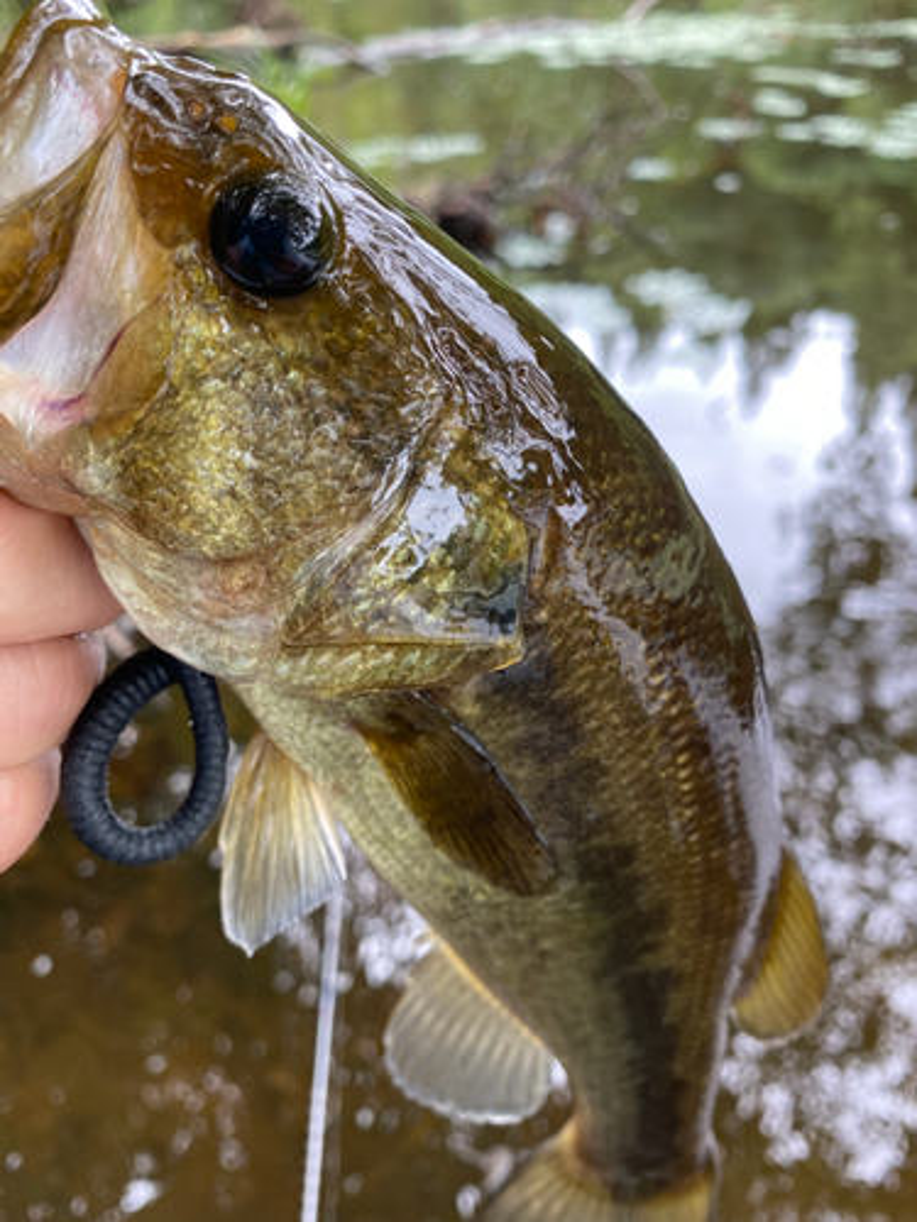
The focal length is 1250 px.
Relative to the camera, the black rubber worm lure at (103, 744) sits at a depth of 22.1cm.
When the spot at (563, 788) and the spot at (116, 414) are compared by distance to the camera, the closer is the spot at (116, 414).
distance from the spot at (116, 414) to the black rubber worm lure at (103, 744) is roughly 6.5cm
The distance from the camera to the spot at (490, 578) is 20.8cm.
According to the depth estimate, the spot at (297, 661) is 20.7cm from the camera.
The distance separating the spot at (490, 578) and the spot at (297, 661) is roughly 3.5cm.
